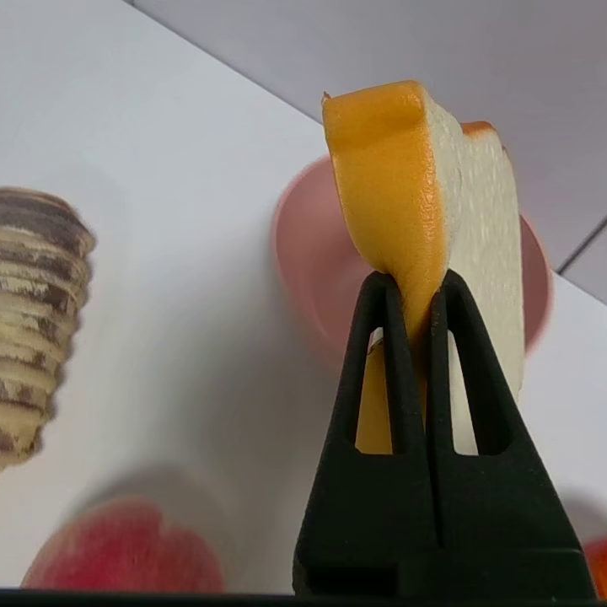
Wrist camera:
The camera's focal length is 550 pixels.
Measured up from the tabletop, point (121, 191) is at 0.0 cm.
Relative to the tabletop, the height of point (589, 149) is 10.6 cm.
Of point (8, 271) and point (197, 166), point (197, 166) is lower.
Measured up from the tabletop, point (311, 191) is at 5.6 cm.
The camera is 28.9 cm above the tabletop.
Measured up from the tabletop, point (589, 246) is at 4.3 cm.
